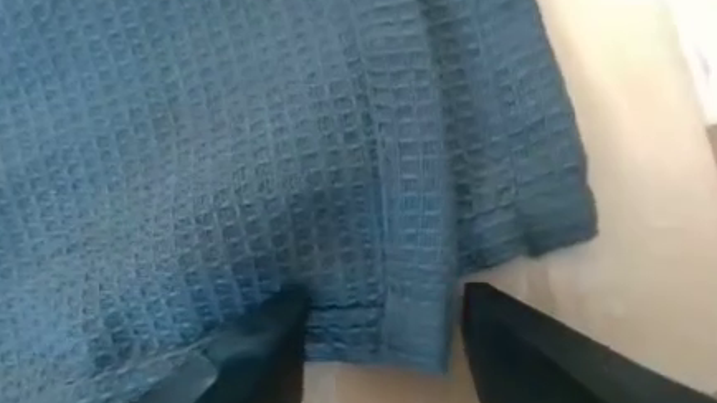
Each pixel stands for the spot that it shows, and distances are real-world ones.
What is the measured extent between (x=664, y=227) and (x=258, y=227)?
82 mm

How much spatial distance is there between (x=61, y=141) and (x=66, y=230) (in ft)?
0.06

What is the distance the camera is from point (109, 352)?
0.10m

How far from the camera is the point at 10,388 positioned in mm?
108

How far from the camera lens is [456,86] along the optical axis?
109 mm

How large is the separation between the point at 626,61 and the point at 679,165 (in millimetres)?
24

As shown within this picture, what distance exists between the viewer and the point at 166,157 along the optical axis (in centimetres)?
10.9

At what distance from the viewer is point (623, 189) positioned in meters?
0.11

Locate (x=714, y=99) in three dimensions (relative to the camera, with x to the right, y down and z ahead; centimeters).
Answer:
(7.2, -2.1, 11.2)

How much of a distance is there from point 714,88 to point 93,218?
13.1cm

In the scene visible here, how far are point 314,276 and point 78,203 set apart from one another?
2.07 inches

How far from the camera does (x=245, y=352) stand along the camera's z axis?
0.238 ft

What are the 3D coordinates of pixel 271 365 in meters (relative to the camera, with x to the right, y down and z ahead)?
(-0.012, 0.023, 0.072)

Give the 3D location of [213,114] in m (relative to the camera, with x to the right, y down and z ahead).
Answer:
(-0.029, -0.018, 0.109)

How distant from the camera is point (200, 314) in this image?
105mm

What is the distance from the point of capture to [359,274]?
0.11 m

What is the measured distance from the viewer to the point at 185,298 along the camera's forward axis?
10.4 centimetres
